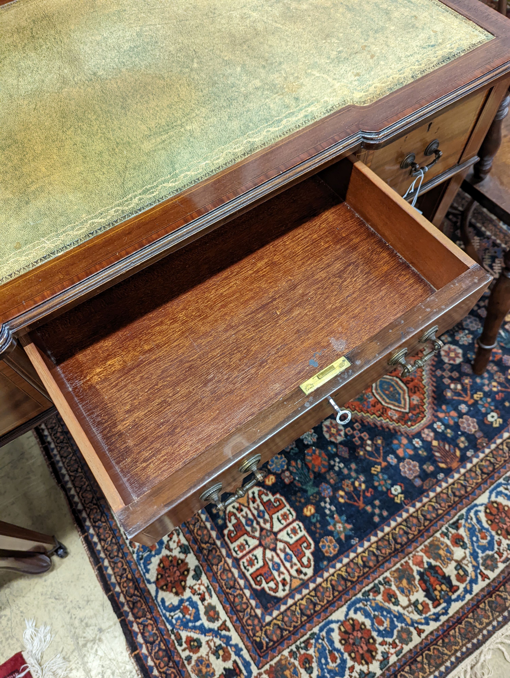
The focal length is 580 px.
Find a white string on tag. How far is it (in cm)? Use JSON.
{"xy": [418, 189], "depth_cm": 92.8}
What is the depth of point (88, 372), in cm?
76.3
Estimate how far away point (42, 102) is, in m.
0.79
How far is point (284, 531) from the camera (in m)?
1.08
